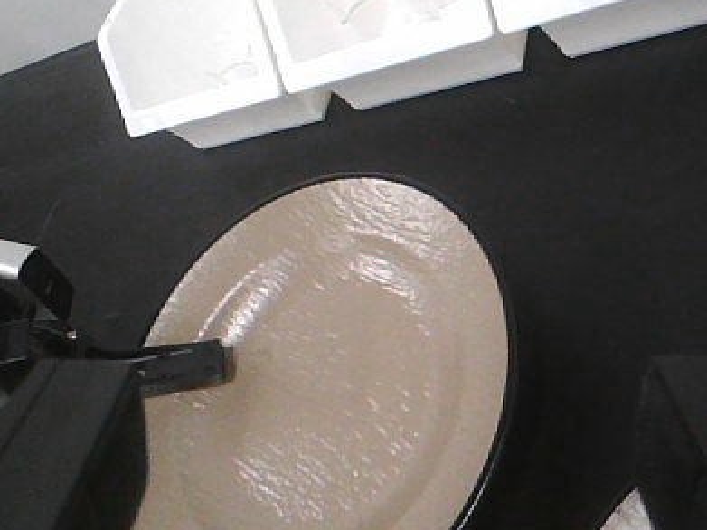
How far from the camera would you say the spot at (416, 324) is? [centimetres] Answer: 42.7 centimetres
which of the spot at (105, 24) and the spot at (73, 227) does the camera see from farther away Answer: The spot at (73, 227)
Distance from camera to the spot at (429, 467): does it exceed 16 centimetres? Answer: Yep
Please determine how far apart the spot at (73, 227) and the spot at (377, 113) are. [centimetres] Answer: 31.1 centimetres
What's the distance from my viewpoint to the spot at (377, 113)? [centimetres] Answer: 59.7 centimetres
